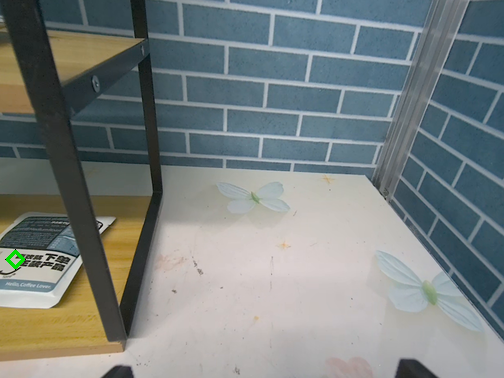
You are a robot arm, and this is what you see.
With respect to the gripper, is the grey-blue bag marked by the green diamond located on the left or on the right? left
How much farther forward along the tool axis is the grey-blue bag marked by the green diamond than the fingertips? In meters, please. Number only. 0.135
